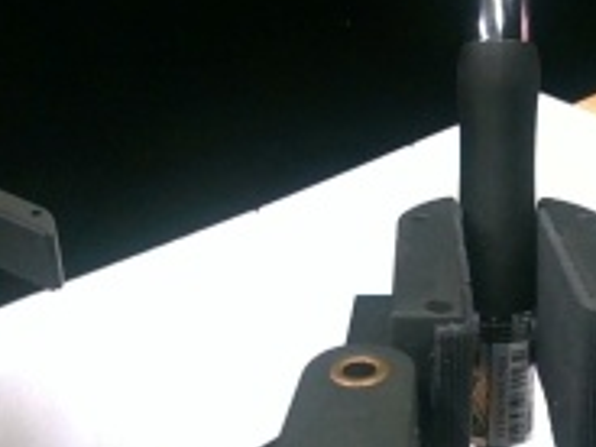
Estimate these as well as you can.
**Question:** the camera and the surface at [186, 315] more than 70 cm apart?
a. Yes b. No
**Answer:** b

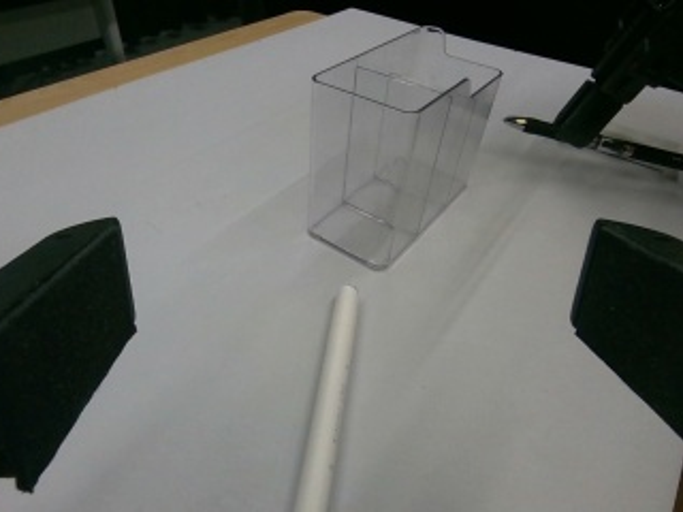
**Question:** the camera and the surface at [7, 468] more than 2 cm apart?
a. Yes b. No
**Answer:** a

